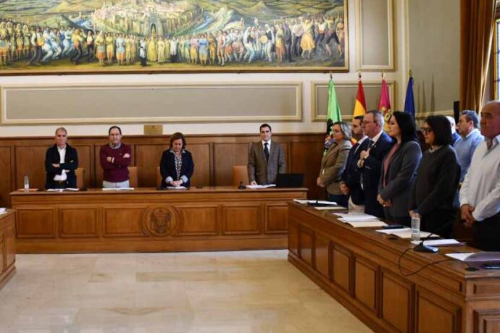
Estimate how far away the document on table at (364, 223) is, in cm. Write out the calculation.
Edge pixels: (350, 225), (385, 223)
Physical size across the view ≈ 30.0 cm
Apparent size = √((385 - 350)² + (225 - 223)²) = 35 px
Focal length ≈ 550 px
Distance = focal length × physical size / apparent size = 550 × 30.0 / 35 = 471.4 cm
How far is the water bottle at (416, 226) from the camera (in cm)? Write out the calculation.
Edge pixels: (415, 212), (415, 241)
Physical size across the view ≈ 20.0 cm
Apparent size = 241 - 212 = 29 px
Distance = focal length × physical size / apparent size = 550 × 20.0 / 29 = 379.3 cm
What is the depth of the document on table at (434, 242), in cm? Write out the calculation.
Edge pixels: (410, 242), (463, 242)
Physical size across the view ≈ 36.5 cm
Apparent size = 463 - 410 = 53 px
Distance = focal length × physical size / apparent size = 550 × 36.5 / 53 = 378.8 cm
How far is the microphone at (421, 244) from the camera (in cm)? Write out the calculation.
Edge pixels: (412, 217), (433, 253)
Physical size across the view ≈ 26.2 cm
Apparent size = √((433 - 412)² + (253 - 217)²) = 42 px
Distance = focal length × physical size / apparent size = 550 × 26.2 / 42 = 343.1 cm
